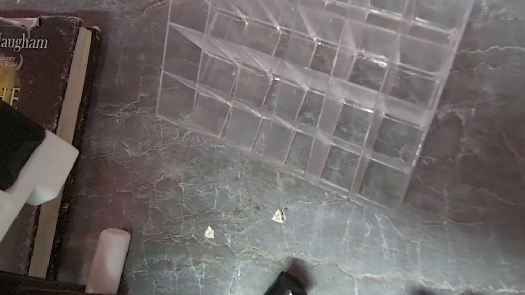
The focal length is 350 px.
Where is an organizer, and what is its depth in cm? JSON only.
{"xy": [315, 33], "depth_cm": 22.5}
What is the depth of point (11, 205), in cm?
14.8
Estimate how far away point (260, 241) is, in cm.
21.6
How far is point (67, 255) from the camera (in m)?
0.249
